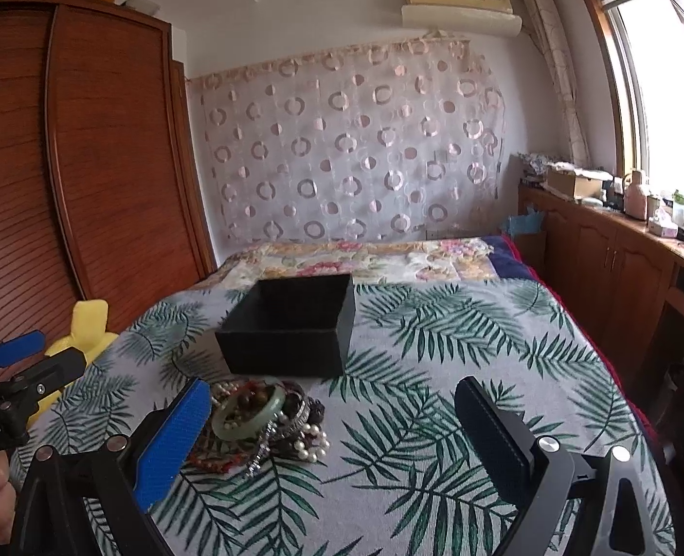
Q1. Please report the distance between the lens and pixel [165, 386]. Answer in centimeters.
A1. approx. 28.7 centimeters

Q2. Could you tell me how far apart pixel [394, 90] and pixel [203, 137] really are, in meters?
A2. approx. 1.500 meters

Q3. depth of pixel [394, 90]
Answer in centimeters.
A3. approx. 177.8 centimeters

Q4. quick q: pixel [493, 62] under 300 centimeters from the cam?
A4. yes

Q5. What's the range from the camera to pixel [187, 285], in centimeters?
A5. approx. 131.3 centimeters

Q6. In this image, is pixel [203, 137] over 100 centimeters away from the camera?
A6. yes

